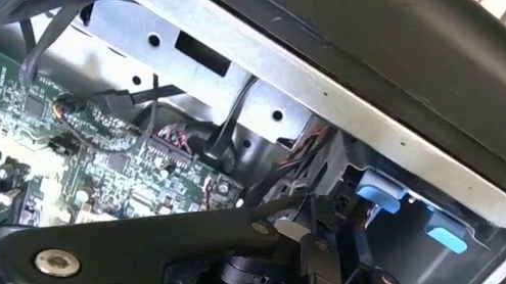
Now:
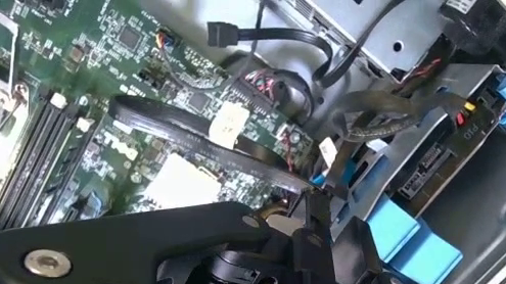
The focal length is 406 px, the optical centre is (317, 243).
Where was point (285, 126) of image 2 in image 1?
[210, 177]
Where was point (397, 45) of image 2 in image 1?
[277, 113]
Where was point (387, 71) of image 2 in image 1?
[273, 140]
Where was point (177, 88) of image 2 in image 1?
[94, 151]
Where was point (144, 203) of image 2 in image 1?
hidden
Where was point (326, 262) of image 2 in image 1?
on the gripper
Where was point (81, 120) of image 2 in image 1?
[2, 195]
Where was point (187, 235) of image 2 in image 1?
on the gripper
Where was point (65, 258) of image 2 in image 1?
on the gripper
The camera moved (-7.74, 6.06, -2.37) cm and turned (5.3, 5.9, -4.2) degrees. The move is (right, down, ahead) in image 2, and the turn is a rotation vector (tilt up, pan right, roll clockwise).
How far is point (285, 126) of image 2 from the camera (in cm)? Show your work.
Match in image 1: (210, 177)
Lens distortion: small
With the camera's turn undone = (210, 177) rotated by (-5.3, -5.9, 4.2) degrees = (169, 204)
Parallax in x = 169 − 285 = -116 px
Pixels from centre = 169 − 317 = -148 px
Depth = (focal length × move right − pixels from centre × move ahead) / parallax = (406 × (-7.74) − (-148) × (-2.37)) / (-116) = (-3142.44 − 350.76) / (-116) = -3493.2 / (-116) = 30.1 cm
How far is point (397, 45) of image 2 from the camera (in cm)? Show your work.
Match in image 1: (277, 113)
Lens distortion: small
With the camera's turn undone = (277, 113) rotated by (-5.3, -5.9, 4.2) degrees = (244, 148)
Parallax in x = 244 − 397 = -153 px
Pixels from centre = 244 − 317 = -73 px
Depth = (focal length × move right − pixels from centre × move ahead) / parallax = (406 × (-7.74) − (-73) × (-2.37)) / (-153) = (-3142.44 − 173.01) / (-153) = -3315.45 / (-153) = 21.7 cm
